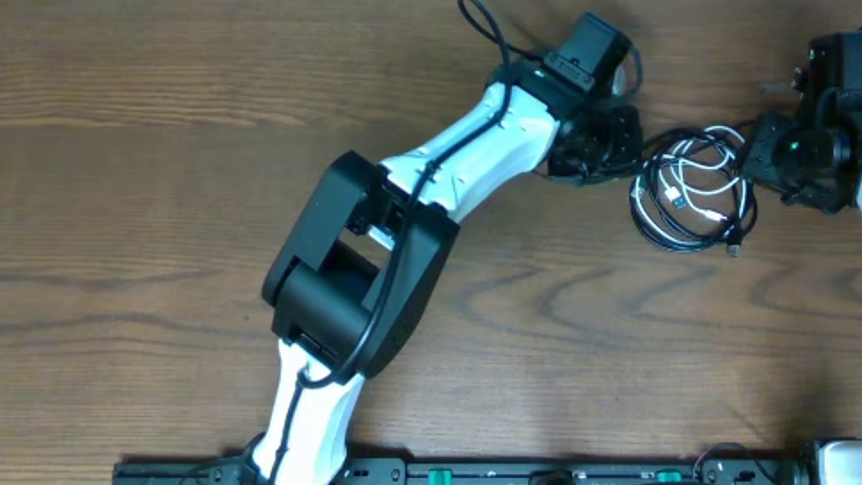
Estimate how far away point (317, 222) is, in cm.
51.4
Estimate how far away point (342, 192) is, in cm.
50.7
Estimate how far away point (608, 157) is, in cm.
81.1
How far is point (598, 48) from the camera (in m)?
0.72
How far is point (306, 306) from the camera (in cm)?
52.1
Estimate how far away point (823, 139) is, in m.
0.62
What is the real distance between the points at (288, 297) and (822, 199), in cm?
51.2
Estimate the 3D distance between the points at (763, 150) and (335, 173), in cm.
44.0
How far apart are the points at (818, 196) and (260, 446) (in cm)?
54.9
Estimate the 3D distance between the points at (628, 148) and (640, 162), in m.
0.02
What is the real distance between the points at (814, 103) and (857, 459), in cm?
28.5
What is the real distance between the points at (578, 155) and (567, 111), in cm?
14.2
